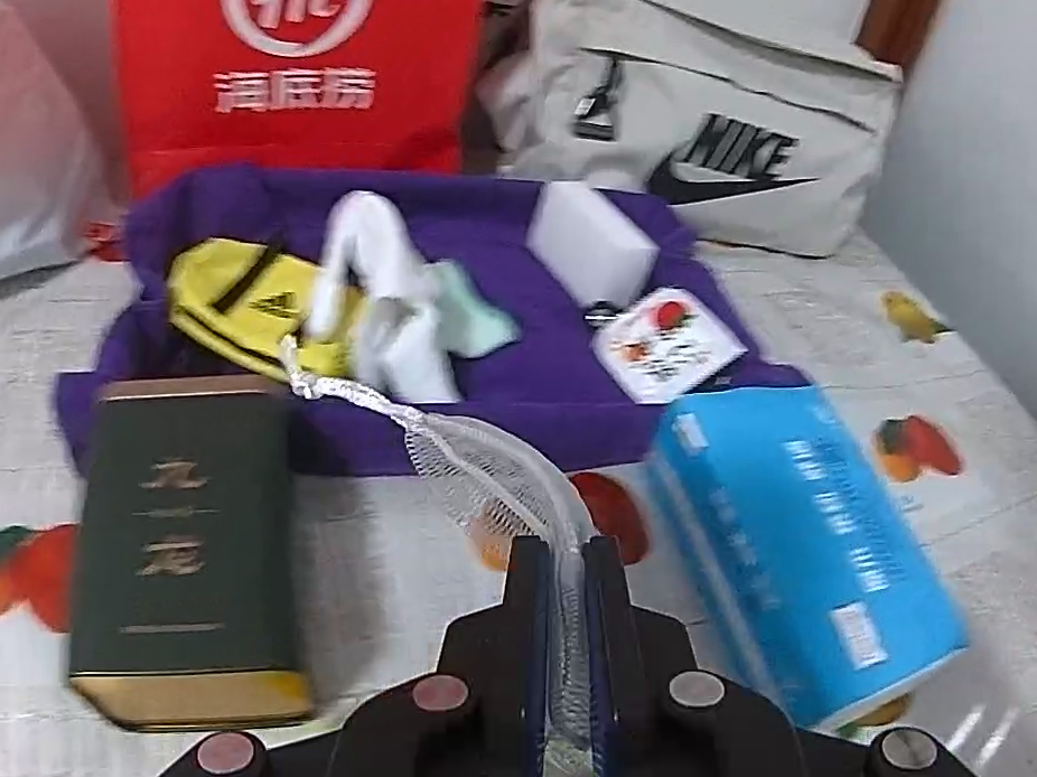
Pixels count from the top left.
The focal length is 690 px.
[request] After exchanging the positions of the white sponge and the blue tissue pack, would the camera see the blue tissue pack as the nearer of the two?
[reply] no
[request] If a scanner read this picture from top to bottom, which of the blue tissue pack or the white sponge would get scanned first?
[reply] the white sponge
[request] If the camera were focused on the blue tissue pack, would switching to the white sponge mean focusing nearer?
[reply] no
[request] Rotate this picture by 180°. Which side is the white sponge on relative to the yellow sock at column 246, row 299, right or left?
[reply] left
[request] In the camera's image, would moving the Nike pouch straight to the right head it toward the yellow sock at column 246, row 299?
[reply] no
